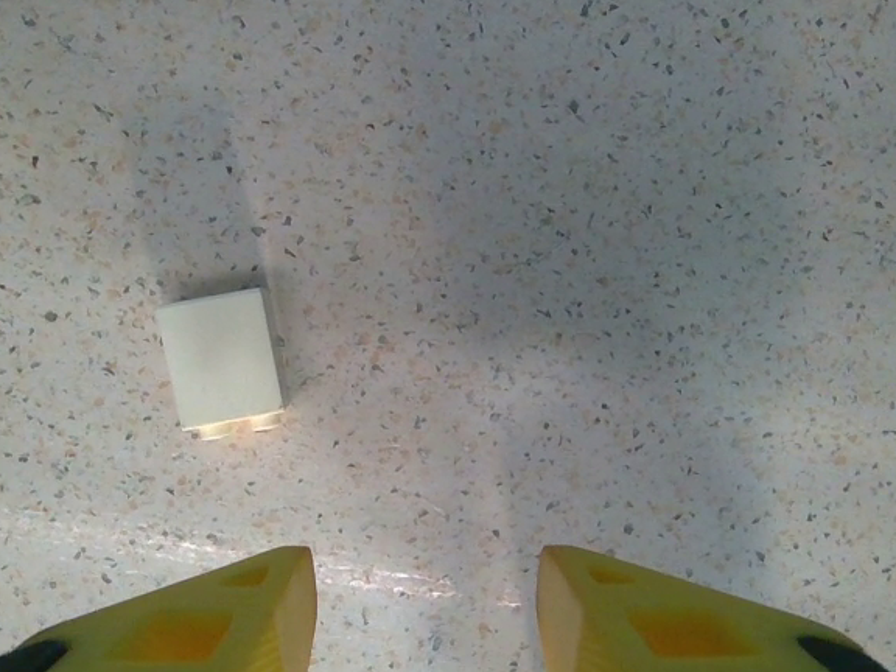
- distance camera the small cream plastic building brick at x=217, y=336
(A) 34.6 centimetres (B) 18.1 centimetres
- B
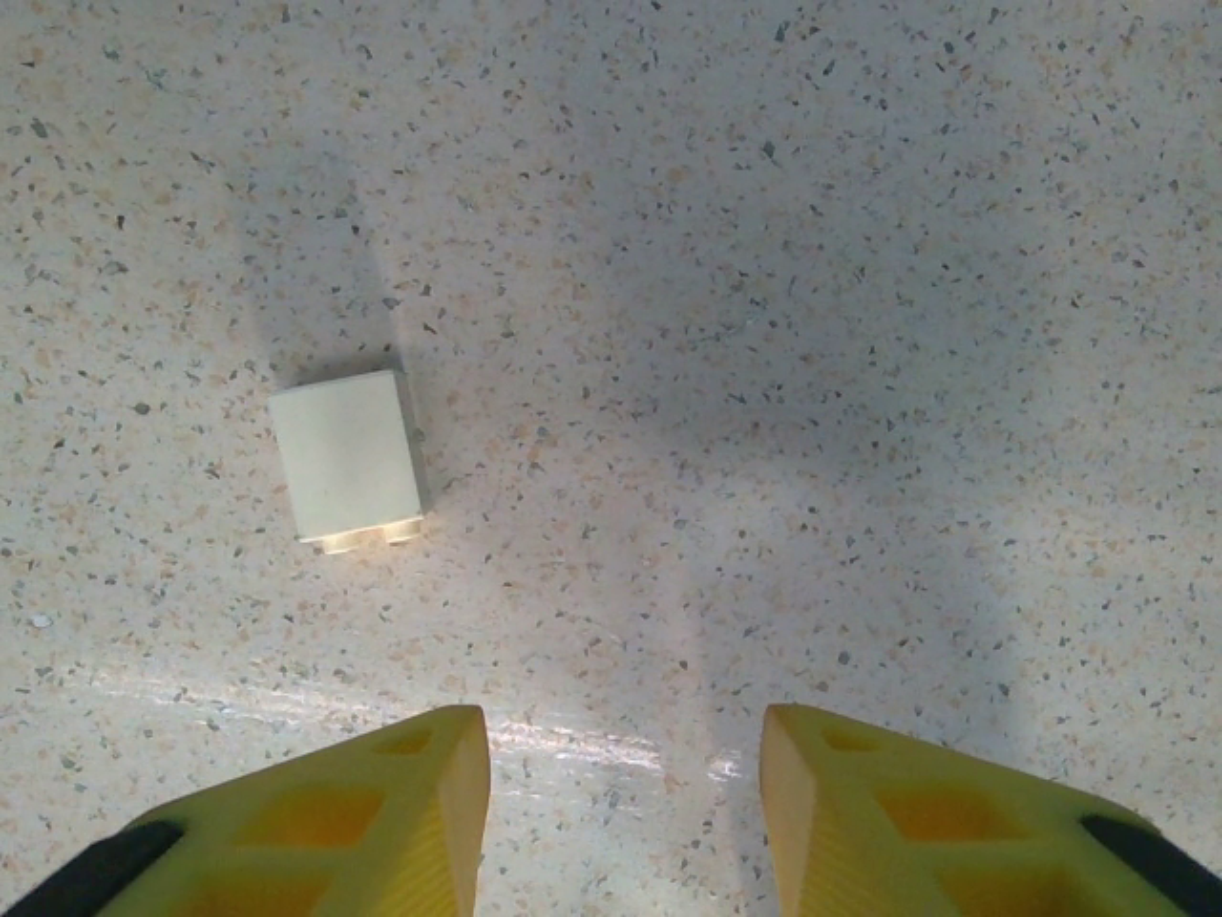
- distance camera the small cream plastic building brick at x=340, y=428
(A) 18.4 centimetres (B) 7.4 centimetres (C) 11.7 centimetres (D) 4.7 centimetres
- A
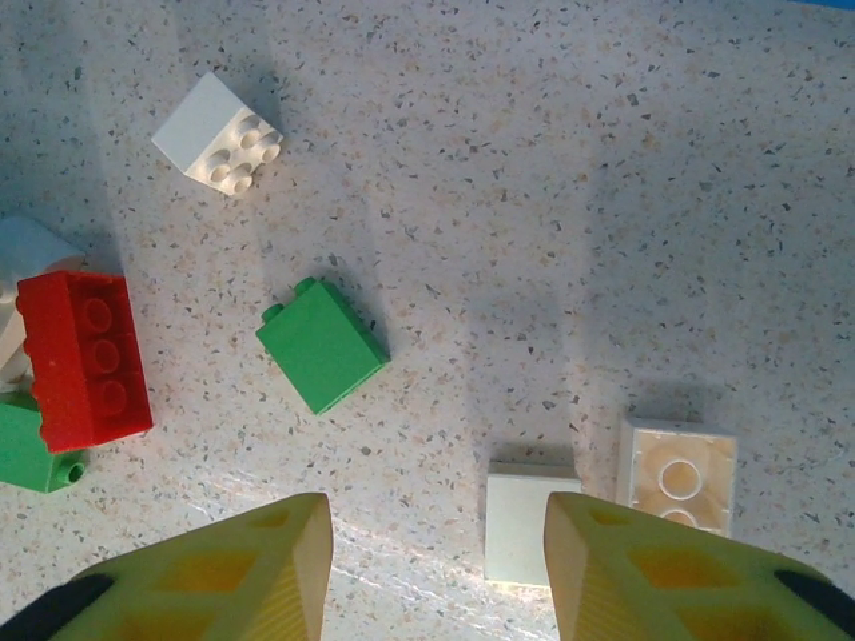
- distance camera the green lego at x=315, y=339
(A) 18.6 centimetres (B) 35.1 centimetres
- A
